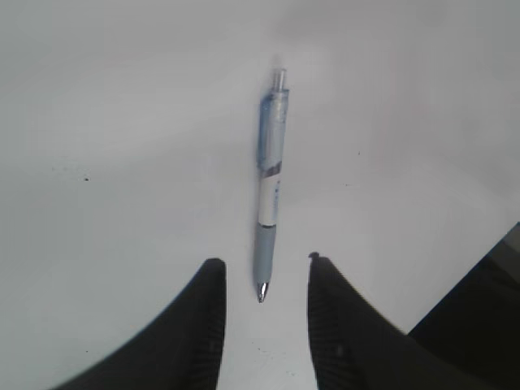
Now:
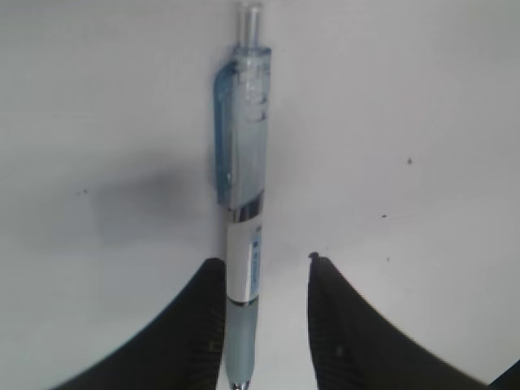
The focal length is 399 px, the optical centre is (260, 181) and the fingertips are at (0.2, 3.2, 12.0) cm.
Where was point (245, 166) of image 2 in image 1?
[273, 146]
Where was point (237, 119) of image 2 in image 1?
[271, 122]
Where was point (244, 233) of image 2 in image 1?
[270, 183]
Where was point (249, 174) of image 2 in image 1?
[275, 150]
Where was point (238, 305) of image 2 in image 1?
[265, 227]
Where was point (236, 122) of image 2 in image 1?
[270, 124]
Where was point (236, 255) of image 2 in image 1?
[265, 196]
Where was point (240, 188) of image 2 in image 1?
[269, 158]
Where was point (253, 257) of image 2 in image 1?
[275, 198]
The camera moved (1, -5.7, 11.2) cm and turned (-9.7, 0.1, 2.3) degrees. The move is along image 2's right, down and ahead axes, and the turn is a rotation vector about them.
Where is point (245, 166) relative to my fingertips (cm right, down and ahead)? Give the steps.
In image 1: (273, 146)
Lens distortion: small
With the camera's turn undone = (273, 146) rotated by (9.7, -0.1, -2.3) degrees = (270, 76)
Parallax in y = 76 - 166 = -90 px
Pixels from centre = 76 - 181 = -105 px
Depth = (focal length × move down - pixels from centre × move ahead) / parallax = (399 × (-5.7) - (-105) × 11.2) / (-90) = (-2274.3 - (-1176)) / (-90) = -1098.3 / (-90) = 12.2 cm
Right of the camera = (x - centre x) × depth / focal length = (245 - 260) × 12.2 / 399 = -0.5 cm
Down from the camera = (y - centre y) × depth / focal length = (166 - 181) × 12.2 / 399 = -0.5 cm
From the fingertips = (right, down, depth) - fingertips = (-0.5, -0.5, 12.2) - (0.2, 3.2, 12.0) = (-0.7, -3.7, 0.2) cm
Between the fingers? no
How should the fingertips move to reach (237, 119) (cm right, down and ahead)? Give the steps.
In image 1: (271, 122)
Lens distortion: small
With the camera's turn undone = (271, 122) rotated by (9.7, -0.1, -2.3) degrees = (267, 50)
Parallax in y = 50 - 119 = -69 px
Pixels from centre = 50 - 181 = -131 px
Depth = (focal length × move down - pixels from centre × move ahead) / parallax = (399 × (-5.7) - (-131) × 11.2) / (-69) = (-2274.3 - (-1467.2)) / (-69) = -807.1 / (-69) = 11.7 cm
Right of the camera = (x - centre x) × depth / focal length = (237 - 260) × 11.7 / 399 = -0.7 cm
Down from the camera = (y - centre y) × depth / focal length = (119 - 181) × 11.7 / 399 = -1.8 cm
From the fingertips = (right, down, depth) - fingertips = (-0.7, -1.8, 11.7) - (0.2, 3.2, 12.0) = (-0.9, -5.0, -0.3) cm
Between the fingers? no
